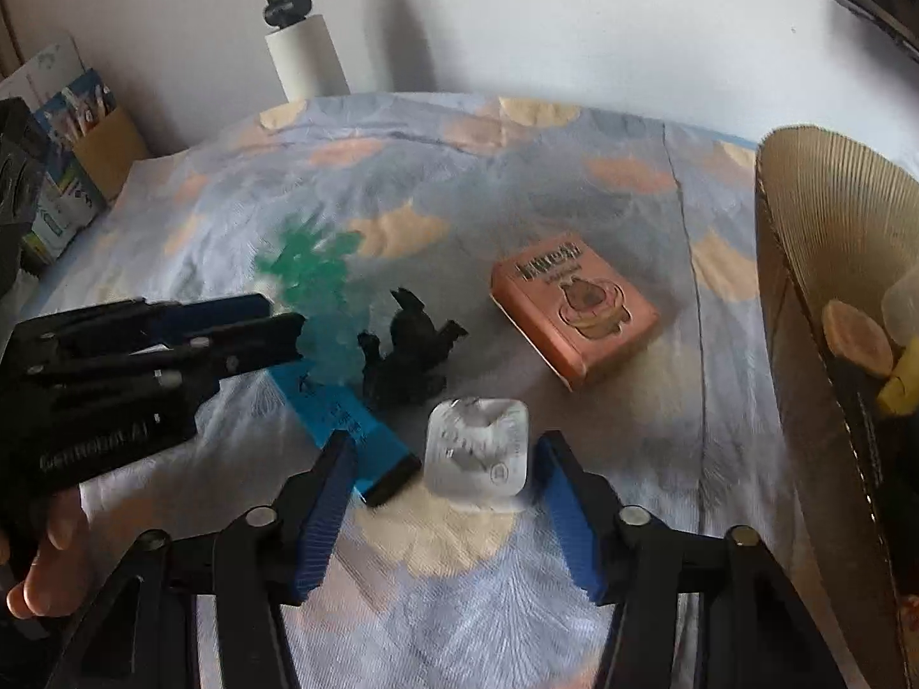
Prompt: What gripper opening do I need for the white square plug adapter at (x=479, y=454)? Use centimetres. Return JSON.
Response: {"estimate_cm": 3}

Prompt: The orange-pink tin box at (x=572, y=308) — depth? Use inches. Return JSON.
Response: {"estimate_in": 5}

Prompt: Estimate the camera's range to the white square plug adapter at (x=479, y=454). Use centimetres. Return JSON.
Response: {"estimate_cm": 10}

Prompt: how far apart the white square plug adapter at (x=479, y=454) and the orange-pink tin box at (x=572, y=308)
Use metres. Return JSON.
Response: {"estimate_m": 0.06}

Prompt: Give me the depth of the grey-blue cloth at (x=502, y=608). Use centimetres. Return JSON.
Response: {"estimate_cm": 10}

